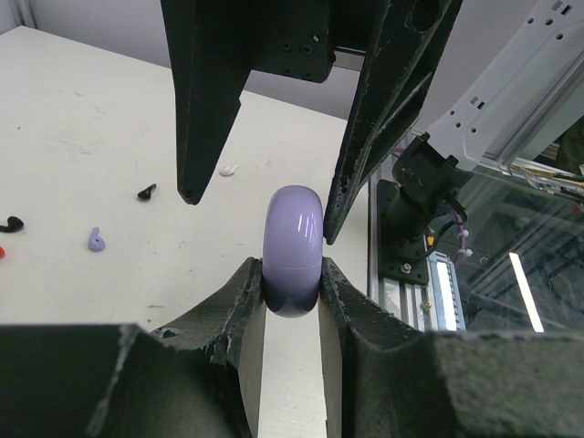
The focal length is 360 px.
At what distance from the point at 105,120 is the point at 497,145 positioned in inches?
29.29

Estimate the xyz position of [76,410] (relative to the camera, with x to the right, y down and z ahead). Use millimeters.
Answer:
(-18, 16, 30)

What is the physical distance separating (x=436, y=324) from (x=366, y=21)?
0.39 m

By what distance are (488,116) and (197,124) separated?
36.5 cm

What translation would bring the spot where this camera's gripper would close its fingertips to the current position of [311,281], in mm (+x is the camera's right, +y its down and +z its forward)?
(6, 1, -31)

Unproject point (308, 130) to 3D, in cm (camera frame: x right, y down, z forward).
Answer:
(3.1, -16.9, 66.2)

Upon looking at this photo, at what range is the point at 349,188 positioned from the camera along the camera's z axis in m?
0.13

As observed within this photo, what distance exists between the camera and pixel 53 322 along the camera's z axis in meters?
0.34

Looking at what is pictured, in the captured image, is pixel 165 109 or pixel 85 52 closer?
pixel 165 109

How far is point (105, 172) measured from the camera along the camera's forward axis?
480 millimetres

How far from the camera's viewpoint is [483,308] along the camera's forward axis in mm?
479

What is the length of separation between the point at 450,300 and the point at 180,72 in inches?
17.96

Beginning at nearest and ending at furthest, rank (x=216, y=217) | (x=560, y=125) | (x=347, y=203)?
(x=347, y=203) < (x=216, y=217) < (x=560, y=125)

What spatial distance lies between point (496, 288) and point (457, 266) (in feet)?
0.20

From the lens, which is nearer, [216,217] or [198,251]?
[198,251]

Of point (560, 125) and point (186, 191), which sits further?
point (560, 125)

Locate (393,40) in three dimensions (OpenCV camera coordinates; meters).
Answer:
(0.031, -0.055, 0.108)

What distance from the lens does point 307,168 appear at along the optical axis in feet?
1.93

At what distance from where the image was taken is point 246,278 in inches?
4.54

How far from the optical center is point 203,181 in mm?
151

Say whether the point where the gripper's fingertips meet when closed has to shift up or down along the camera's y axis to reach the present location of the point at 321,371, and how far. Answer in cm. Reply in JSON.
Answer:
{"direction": "down", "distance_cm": 13.6}

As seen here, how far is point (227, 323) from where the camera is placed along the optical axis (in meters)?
0.08

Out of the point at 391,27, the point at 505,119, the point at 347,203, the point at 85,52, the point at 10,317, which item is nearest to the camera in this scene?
the point at 391,27

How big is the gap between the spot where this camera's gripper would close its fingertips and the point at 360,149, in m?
0.06

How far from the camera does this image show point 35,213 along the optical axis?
0.41 m

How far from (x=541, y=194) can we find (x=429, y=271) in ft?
1.29

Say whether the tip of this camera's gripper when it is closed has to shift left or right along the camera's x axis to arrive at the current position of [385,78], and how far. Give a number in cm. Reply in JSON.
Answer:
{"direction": "right", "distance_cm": 2.9}
